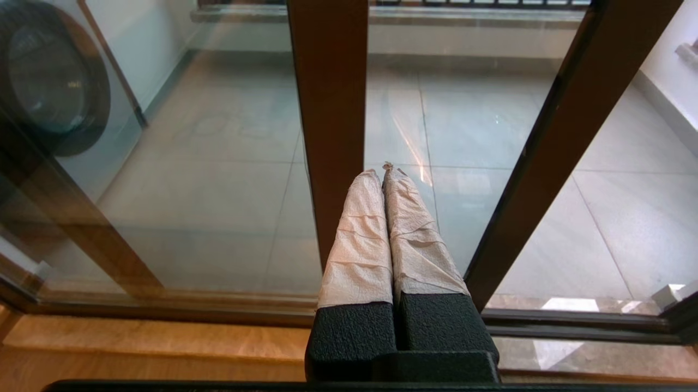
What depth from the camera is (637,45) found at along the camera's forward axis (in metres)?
0.432

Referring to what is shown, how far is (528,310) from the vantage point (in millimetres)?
1078

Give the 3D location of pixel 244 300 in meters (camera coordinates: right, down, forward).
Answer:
(-0.298, 0.278, 1.005)

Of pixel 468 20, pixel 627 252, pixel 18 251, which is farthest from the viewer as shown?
pixel 627 252

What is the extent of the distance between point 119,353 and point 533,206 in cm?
114.6

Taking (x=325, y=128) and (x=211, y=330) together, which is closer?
(x=325, y=128)

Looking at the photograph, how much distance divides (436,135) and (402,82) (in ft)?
0.382

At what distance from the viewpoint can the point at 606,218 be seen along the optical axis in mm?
1293

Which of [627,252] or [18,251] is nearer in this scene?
[18,251]

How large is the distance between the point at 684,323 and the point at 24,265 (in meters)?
1.807

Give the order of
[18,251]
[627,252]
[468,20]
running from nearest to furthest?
[468,20] → [18,251] → [627,252]

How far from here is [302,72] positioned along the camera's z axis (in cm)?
40.9

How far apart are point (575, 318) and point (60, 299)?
1.528 meters

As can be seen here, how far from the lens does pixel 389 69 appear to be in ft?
1.548

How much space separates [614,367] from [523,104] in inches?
35.37

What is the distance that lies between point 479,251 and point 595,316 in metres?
0.546

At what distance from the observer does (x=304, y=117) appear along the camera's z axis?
46.0cm

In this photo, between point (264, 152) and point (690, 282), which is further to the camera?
point (690, 282)

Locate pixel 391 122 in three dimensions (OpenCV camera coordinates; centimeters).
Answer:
(6.5, -12.5, 54.5)

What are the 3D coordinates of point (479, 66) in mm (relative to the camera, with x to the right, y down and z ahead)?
(175, -185, 472)

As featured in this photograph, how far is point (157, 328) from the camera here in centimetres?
104.4

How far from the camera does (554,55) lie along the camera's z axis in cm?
45.3

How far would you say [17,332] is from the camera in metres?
1.018
